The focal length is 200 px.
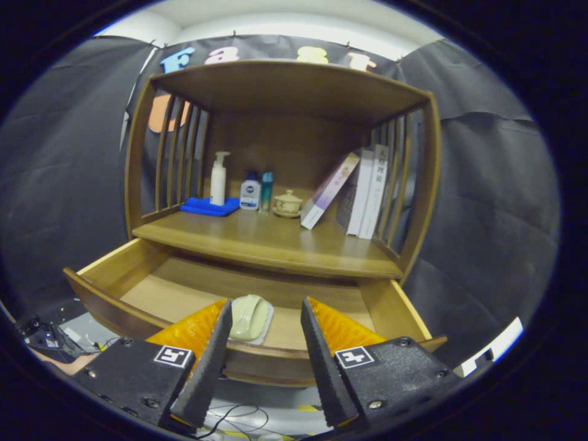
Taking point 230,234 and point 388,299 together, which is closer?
point 388,299

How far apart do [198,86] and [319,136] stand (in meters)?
0.395

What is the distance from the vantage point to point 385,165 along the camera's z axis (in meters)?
0.423

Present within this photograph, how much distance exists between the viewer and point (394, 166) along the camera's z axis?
1.282 feet

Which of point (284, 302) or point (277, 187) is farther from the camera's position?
point (277, 187)

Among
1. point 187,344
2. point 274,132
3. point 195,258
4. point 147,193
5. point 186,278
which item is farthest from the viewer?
point 147,193

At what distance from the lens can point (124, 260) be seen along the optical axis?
0.803ft

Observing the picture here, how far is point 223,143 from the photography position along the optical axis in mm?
581

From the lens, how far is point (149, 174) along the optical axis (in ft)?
2.879

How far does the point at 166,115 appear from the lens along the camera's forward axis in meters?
0.325

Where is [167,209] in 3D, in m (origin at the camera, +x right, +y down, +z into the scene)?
(-0.322, -0.033, 0.431)

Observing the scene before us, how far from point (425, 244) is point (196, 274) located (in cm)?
95.5

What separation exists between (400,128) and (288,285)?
48.7cm

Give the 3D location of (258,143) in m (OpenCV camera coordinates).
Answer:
(-0.107, -0.285, 0.579)

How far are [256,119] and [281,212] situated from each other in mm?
361

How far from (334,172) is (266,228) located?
235 mm

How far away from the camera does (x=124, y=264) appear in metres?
0.246

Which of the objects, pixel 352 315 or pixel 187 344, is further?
pixel 352 315

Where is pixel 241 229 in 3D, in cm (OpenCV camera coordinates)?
(-11.7, 2.2, 42.5)

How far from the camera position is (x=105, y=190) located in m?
0.676

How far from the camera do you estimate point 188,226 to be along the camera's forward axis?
1.262ft

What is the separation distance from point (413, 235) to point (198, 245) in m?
0.373

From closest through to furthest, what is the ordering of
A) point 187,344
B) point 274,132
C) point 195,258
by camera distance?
point 187,344 → point 195,258 → point 274,132
